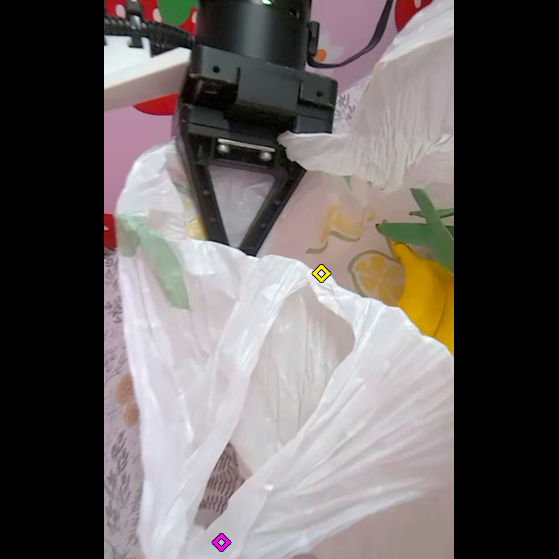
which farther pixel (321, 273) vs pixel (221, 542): Pixel (321, 273).
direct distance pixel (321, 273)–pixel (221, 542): 10.0 centimeters.
